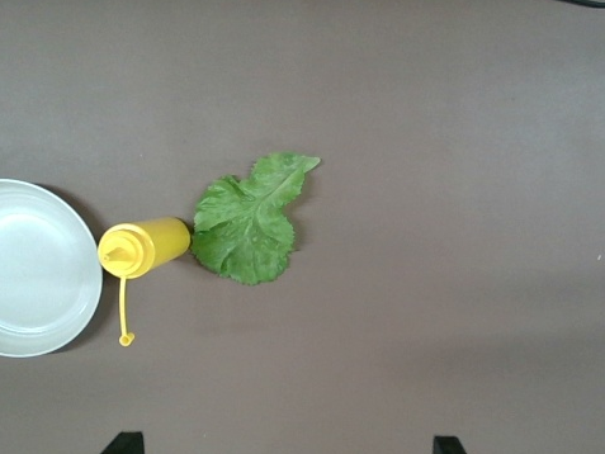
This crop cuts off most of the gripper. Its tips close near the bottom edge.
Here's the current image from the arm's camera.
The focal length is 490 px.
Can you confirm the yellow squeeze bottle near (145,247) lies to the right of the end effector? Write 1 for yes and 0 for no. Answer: 0
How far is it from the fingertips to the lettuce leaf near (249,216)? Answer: 39.4 centimetres
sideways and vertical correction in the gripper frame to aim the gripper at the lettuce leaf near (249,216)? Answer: left: 6.8 centimetres; up: 7.3 centimetres
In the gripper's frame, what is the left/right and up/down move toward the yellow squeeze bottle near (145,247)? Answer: left: 13.9 centimetres; up: 4.8 centimetres
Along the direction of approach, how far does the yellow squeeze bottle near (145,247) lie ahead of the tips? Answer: 25.9 centimetres
